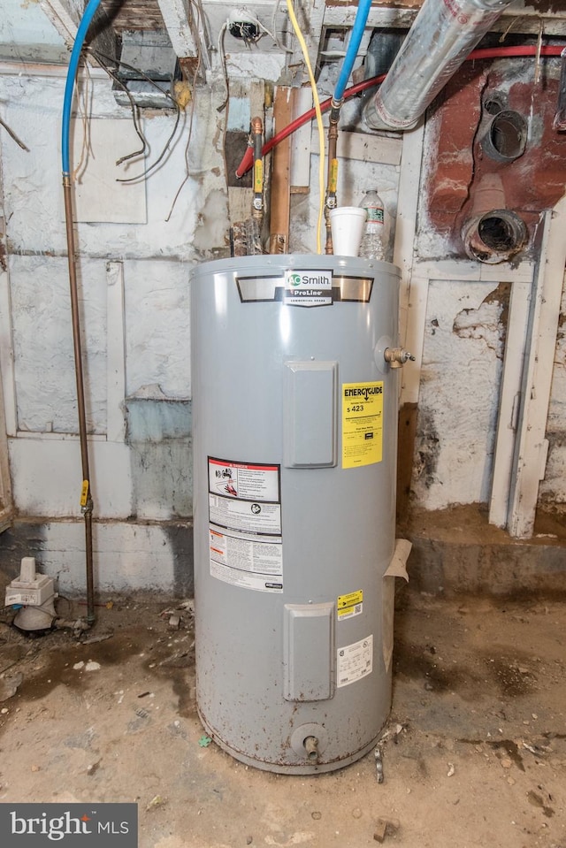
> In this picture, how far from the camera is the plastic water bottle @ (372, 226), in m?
1.355 m.
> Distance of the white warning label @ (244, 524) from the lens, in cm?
120.1 cm.
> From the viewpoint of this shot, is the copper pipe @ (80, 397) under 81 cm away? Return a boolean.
False
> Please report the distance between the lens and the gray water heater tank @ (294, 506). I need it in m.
1.172 m.
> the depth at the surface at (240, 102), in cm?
169.1 cm.
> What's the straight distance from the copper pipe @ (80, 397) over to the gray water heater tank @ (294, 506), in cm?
91.2 cm.
